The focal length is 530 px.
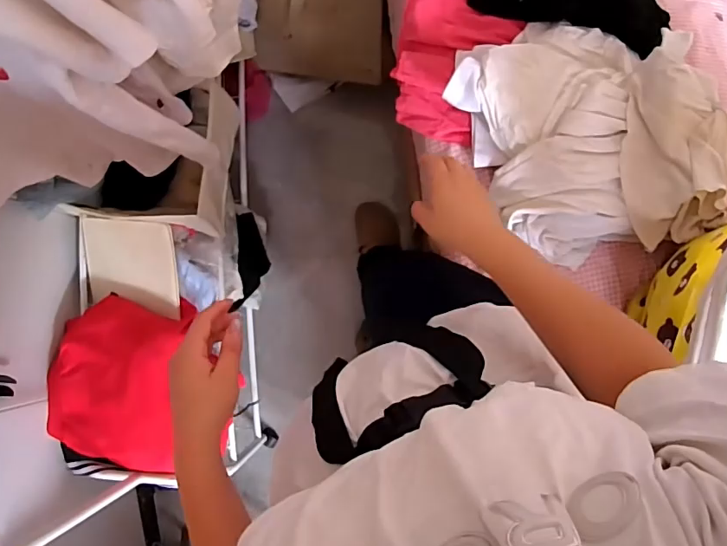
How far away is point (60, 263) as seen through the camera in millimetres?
1003

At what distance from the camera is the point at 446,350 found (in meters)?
0.45

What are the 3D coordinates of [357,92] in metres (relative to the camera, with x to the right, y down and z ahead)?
(-0.013, -0.485, 1.371)

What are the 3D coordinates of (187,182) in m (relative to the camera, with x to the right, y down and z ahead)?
(-0.325, -0.169, 0.938)

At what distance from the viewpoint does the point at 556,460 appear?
20.8 centimetres

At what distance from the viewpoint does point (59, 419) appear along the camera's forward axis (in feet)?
2.87

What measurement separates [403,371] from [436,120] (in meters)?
0.49

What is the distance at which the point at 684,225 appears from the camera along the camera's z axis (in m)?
0.66

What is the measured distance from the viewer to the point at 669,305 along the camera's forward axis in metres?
0.57

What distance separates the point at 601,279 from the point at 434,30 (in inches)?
18.13

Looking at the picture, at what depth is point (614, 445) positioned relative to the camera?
0.706ft

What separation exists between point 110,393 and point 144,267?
0.24 metres

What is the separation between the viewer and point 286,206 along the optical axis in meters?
1.34

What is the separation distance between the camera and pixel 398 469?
25.2cm

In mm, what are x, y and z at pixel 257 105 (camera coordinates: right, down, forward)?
(-270, -431, 1302)

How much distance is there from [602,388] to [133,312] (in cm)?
88.8

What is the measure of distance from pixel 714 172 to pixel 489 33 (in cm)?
39.8

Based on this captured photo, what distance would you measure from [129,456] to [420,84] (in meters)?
0.81
